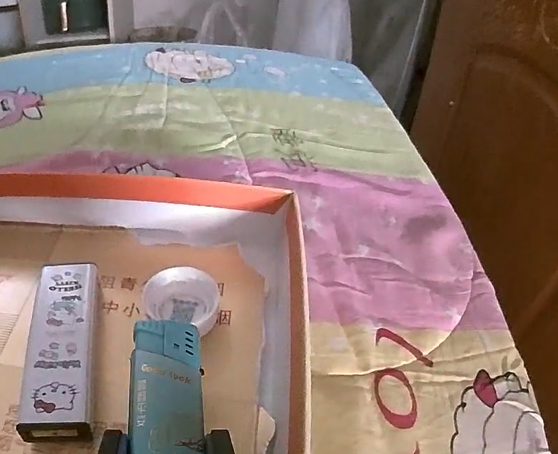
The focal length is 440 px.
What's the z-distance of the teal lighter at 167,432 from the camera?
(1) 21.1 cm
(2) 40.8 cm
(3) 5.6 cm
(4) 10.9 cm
4
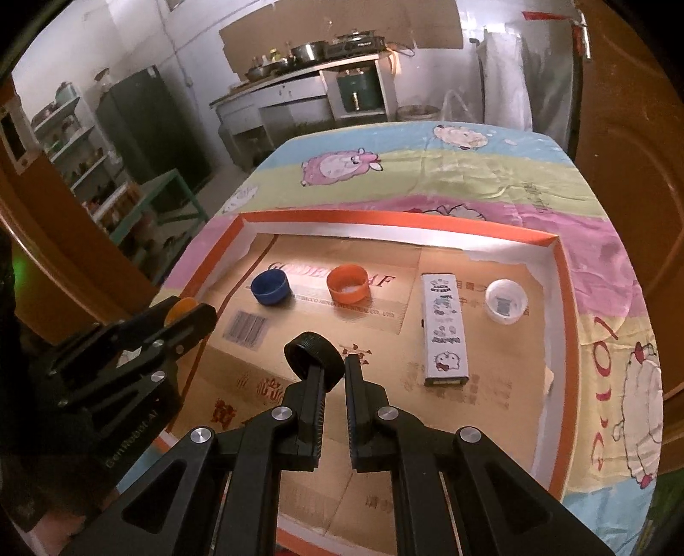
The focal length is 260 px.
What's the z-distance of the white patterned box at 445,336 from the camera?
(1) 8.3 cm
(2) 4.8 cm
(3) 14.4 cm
3
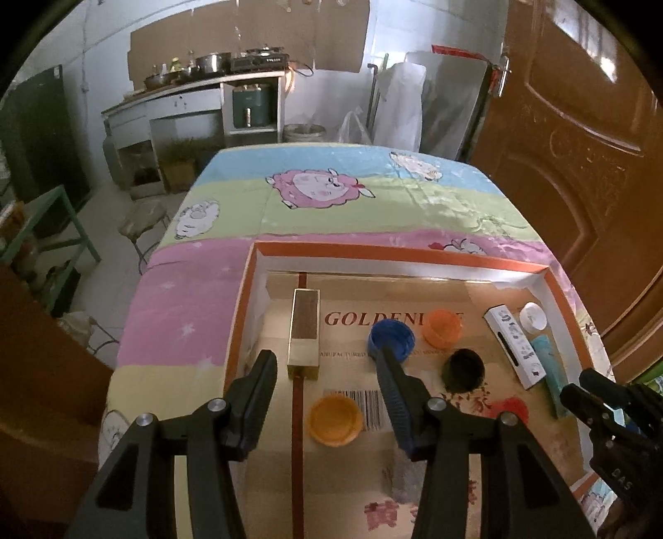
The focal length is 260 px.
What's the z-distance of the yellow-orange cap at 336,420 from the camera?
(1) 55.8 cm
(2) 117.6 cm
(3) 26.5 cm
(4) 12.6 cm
4
